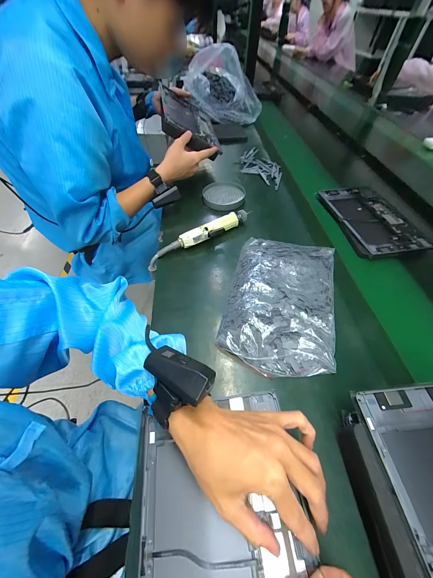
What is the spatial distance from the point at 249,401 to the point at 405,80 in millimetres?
2102

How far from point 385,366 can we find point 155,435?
0.33m

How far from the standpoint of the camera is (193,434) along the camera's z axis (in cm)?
21.8

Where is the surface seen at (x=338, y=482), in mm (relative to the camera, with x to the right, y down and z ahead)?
(142, 226, 263)

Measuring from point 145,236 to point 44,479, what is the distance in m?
0.60

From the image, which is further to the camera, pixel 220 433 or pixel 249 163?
pixel 249 163

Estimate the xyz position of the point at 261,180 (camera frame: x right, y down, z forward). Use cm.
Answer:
(14.0, -33.5, 70.3)

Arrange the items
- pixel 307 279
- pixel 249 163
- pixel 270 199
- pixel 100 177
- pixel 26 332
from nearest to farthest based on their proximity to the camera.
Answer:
pixel 26 332
pixel 307 279
pixel 100 177
pixel 270 199
pixel 249 163

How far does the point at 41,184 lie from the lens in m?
0.45

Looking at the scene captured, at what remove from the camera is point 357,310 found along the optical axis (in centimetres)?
39.7

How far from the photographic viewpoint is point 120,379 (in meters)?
0.24

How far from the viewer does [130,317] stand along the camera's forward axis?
288mm

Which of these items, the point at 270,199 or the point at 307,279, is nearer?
the point at 307,279

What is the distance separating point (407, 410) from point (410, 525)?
0.10m

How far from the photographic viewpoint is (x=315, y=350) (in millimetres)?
346

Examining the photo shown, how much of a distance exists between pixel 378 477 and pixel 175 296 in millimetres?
368

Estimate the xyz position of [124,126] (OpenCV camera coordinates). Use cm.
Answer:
(-23.0, -40.8, 56.8)

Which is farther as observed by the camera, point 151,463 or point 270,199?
point 270,199

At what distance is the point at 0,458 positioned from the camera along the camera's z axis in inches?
7.33

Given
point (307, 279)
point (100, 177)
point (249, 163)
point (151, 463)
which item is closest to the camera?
point (151, 463)

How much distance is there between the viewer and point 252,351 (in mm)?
348

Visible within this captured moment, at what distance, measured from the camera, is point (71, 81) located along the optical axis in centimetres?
38.1

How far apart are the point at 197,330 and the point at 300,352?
0.17 meters
